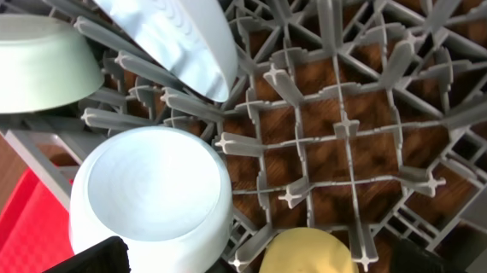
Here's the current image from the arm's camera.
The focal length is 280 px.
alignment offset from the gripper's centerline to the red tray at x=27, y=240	Left: 29.7 centimeters, then down: 18.2 centimeters.
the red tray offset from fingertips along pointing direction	19.8 centimeters.
